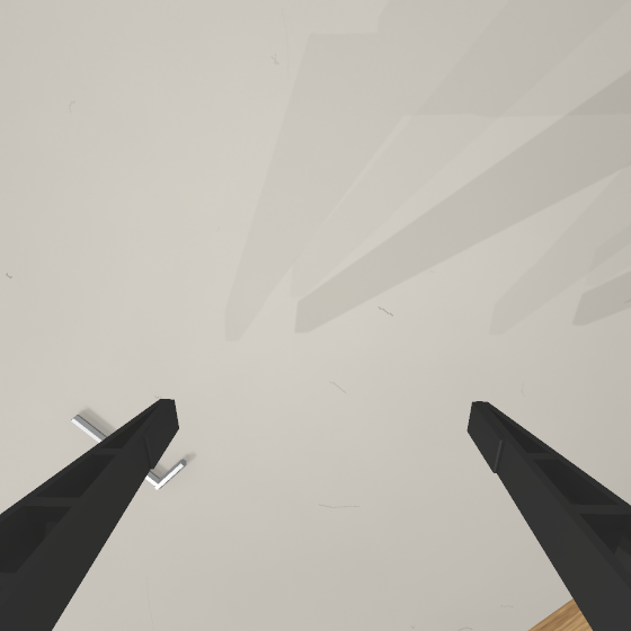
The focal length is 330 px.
### Is point column 24, row 180 at a shallower depth than the hex key at column 151, row 477?
Yes

### What's the z-distance of point column 477, row 345 from the camera?
Somewhere near 4.7 in.

### Say whether point column 584, row 63 is located less than 2.5 in from the camera that shot this.
No

### What is the Euclidean distance between the hex key at column 151, row 477 and point column 258, row 336?
2.9 in

